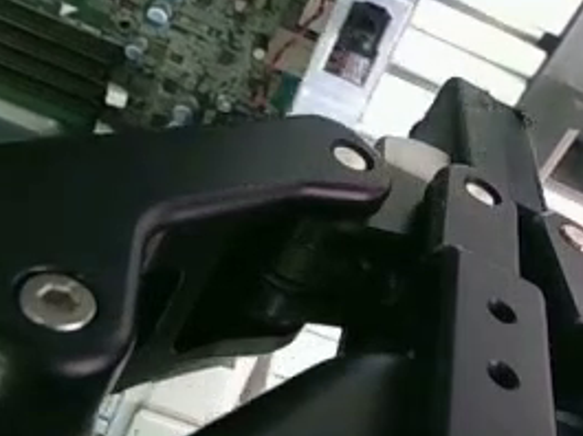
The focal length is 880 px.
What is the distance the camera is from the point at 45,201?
0.09 metres

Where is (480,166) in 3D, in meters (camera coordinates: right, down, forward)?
(0.030, -0.008, 0.134)

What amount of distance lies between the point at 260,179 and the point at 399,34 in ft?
0.32

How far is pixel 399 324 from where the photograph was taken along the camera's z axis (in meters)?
0.11

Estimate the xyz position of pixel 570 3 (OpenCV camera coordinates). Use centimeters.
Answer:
(11.6, -8.9, 34.8)

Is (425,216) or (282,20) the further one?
(282,20)

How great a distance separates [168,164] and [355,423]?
0.119ft

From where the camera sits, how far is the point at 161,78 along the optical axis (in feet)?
1.24

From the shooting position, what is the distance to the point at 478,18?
35.9cm

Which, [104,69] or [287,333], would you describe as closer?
[287,333]

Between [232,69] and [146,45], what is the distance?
0.04m

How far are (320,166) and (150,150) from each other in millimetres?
22

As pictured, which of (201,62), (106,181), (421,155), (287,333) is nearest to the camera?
(106,181)

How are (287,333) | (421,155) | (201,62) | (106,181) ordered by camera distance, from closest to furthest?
(106,181) → (287,333) → (421,155) → (201,62)

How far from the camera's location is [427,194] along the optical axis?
12.4 cm

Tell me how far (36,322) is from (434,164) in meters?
0.08

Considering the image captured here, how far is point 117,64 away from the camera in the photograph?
14.64 inches

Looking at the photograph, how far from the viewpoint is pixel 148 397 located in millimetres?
274

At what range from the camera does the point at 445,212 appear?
0.11 metres

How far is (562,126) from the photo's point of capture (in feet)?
1.13

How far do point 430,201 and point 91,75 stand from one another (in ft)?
0.94

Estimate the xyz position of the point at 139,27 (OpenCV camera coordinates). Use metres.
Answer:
(-0.062, -0.079, 0.367)
